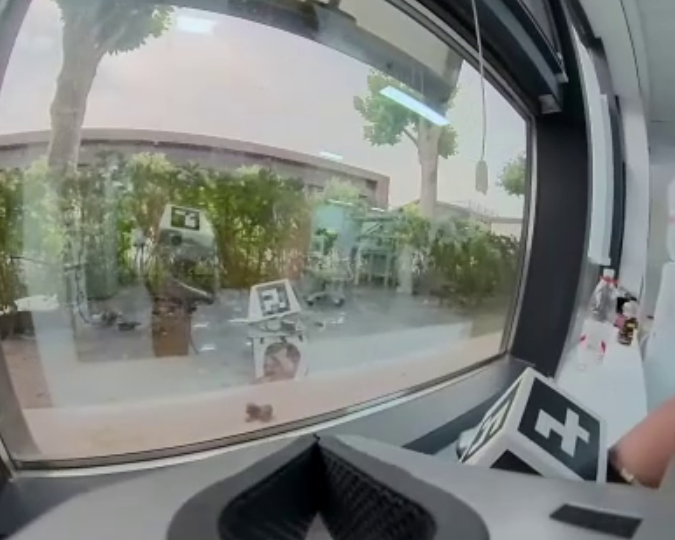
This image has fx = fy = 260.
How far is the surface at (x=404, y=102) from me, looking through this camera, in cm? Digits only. 32.4
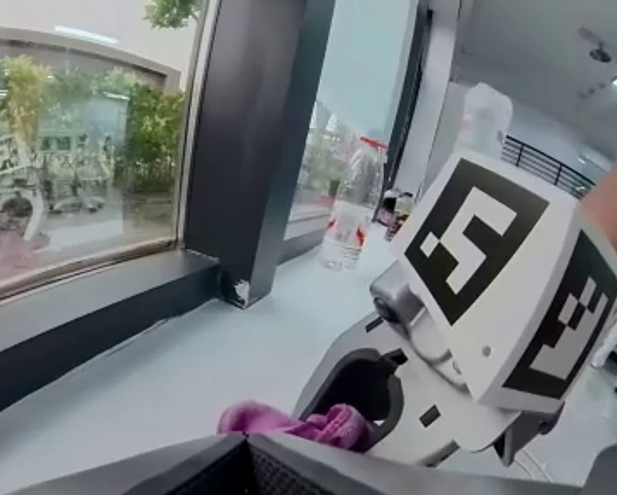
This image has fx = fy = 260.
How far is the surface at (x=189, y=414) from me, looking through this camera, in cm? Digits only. 15.2
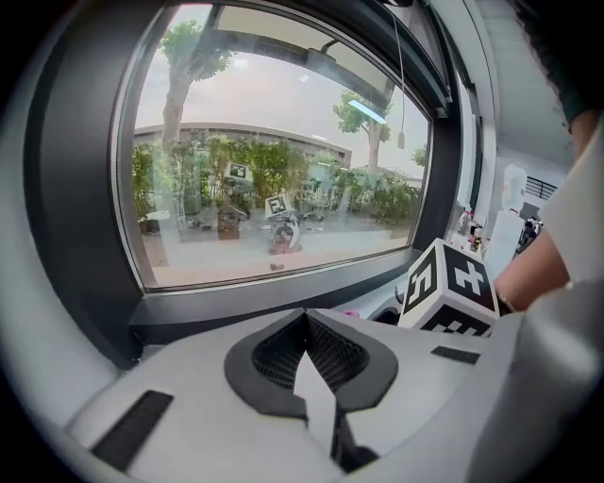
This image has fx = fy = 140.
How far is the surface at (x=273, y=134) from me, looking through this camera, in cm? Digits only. 20.1
